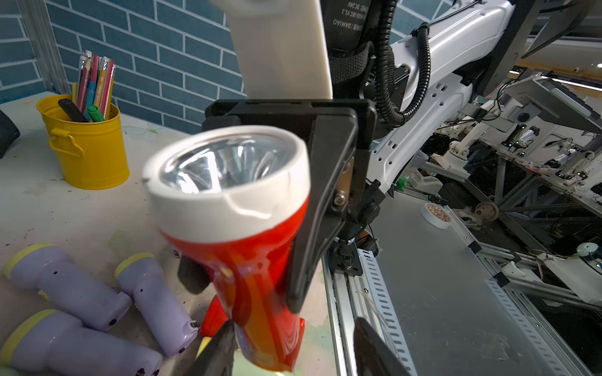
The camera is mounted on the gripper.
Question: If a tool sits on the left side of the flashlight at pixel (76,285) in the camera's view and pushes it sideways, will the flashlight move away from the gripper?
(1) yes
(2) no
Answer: 2

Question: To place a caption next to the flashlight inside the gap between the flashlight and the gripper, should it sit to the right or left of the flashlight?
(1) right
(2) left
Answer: 1

